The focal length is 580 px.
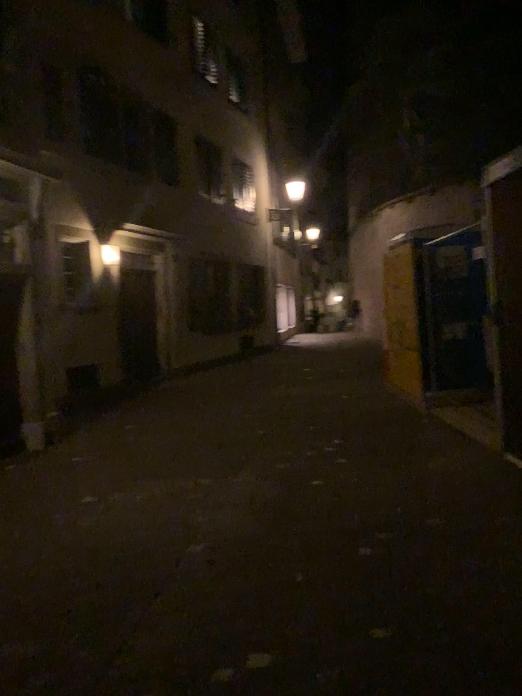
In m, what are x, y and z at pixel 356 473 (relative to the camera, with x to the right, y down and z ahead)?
(0.82, 1.14, 4.98)

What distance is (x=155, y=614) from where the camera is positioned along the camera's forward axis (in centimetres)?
295

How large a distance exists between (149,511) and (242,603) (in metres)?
1.55

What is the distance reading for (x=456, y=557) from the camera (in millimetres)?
3299

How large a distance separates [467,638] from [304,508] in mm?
1791

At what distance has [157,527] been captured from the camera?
4.05 m

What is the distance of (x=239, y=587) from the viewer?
3.16 metres

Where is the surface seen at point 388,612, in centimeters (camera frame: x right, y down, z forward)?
(62, 131, 281)

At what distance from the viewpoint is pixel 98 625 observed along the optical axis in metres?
2.88

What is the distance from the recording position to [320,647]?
8.43ft

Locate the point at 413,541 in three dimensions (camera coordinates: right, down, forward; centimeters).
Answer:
(94, 123, 355)

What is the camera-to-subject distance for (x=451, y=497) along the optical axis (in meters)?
4.22

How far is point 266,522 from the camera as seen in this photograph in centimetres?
403

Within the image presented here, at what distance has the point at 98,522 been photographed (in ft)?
13.6
